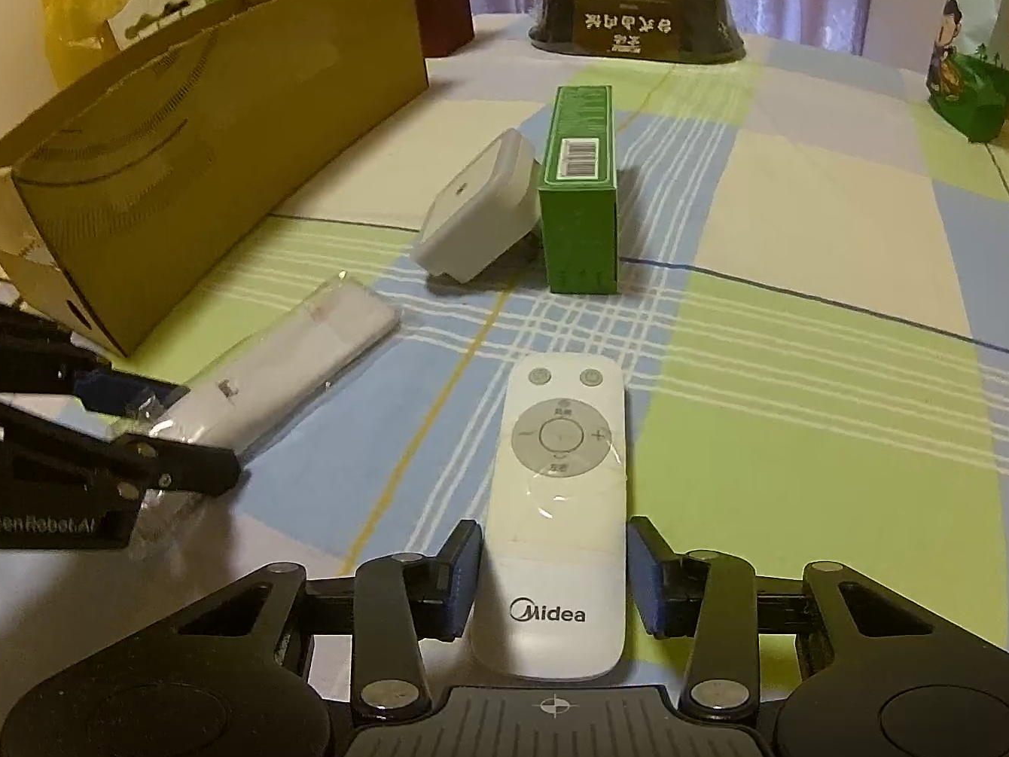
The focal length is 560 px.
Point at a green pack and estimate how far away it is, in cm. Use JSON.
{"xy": [578, 183], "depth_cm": 20.7}
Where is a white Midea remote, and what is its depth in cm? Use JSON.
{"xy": [549, 615], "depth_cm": 12.9}
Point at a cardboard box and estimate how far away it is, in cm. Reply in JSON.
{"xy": [114, 196], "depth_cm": 20.5}
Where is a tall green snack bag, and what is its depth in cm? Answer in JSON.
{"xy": [976, 68], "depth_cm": 30.7}
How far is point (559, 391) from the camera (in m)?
0.184
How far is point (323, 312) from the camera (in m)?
0.230
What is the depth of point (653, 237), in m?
0.271
